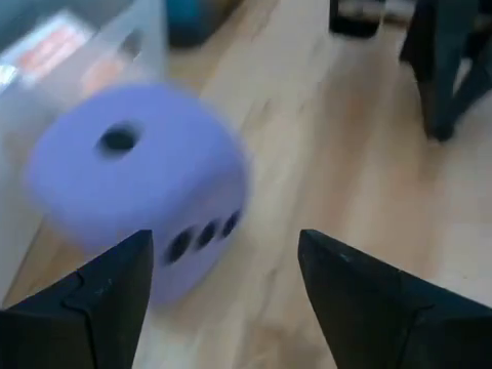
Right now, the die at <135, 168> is 2 in from the gripper tips.
